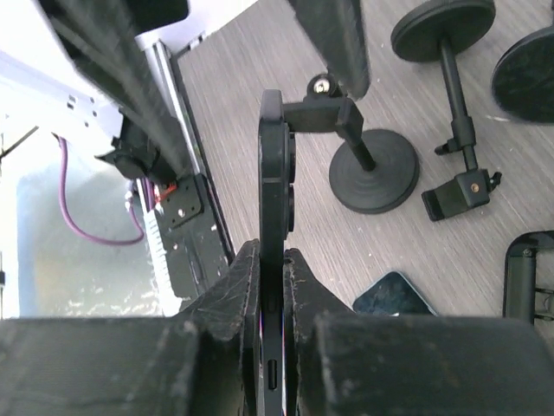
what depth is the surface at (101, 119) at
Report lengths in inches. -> 18.8 inches
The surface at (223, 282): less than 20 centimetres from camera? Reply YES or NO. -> YES
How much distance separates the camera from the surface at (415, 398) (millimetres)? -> 30 millimetres
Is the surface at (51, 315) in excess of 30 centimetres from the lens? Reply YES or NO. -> YES
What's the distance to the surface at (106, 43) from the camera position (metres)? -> 0.126 metres
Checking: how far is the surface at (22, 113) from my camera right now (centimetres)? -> 42.4 centimetres
